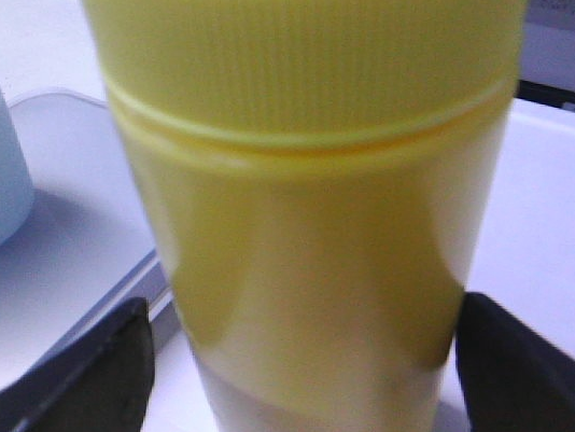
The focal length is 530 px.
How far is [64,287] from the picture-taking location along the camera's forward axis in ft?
0.63

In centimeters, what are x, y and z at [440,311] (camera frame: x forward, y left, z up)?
(9.9, -2.8, -1.8)

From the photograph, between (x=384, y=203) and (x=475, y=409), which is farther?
(x=475, y=409)

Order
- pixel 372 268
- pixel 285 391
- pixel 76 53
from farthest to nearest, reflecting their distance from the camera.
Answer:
pixel 76 53, pixel 285 391, pixel 372 268

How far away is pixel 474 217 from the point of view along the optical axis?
0.09m

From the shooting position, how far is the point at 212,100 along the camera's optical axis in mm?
62

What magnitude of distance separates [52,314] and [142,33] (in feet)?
0.49

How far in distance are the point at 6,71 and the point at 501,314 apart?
0.39 meters

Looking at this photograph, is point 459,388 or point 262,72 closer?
point 262,72

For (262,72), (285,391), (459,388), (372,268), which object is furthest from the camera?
(459,388)

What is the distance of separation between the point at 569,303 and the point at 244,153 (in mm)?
194

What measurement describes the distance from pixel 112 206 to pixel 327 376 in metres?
0.15

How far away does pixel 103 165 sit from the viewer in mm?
238

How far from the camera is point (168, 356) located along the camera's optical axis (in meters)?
0.21

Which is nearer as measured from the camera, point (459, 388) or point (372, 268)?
point (372, 268)

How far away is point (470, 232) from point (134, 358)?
66 millimetres

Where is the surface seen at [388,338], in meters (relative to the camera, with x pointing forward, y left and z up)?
(0.092, -0.017, -0.021)

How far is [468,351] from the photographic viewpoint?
108 mm

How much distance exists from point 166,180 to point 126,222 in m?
0.14

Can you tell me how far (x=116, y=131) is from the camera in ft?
0.84

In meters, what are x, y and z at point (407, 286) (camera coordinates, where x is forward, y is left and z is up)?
(0.086, -0.019, -0.011)

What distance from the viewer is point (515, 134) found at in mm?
294

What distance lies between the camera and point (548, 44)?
29.8 centimetres
